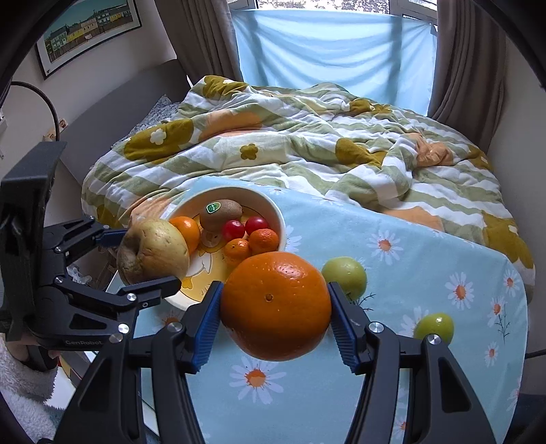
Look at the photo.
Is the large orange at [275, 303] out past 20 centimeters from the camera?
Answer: No
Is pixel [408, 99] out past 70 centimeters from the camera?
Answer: Yes
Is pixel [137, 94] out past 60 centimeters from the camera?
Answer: Yes
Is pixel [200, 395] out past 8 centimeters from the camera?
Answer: Yes
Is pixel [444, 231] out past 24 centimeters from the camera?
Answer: Yes
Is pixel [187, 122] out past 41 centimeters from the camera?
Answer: Yes
